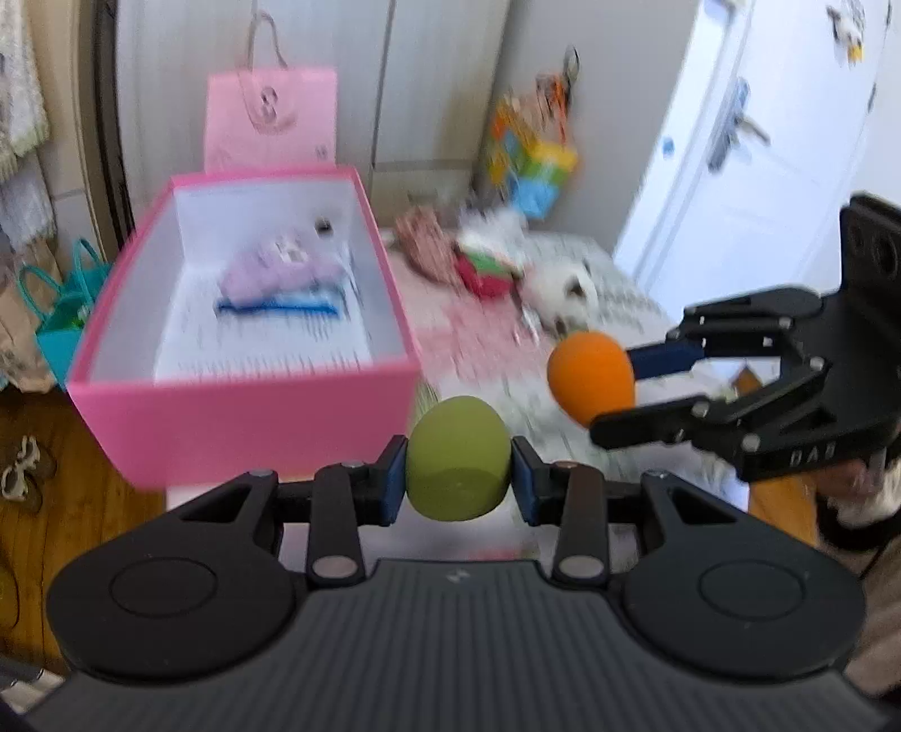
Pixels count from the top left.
Prompt: For someone facing the lens head-on, which arm, right or left, could reach the orange sponge located at (592, 375) without crossing their body?
Response: Left

Prompt: Say someone nudges the open pink box located at (248, 406) straight toward the middle of the picture. Would it slide left or right?
Response: Right

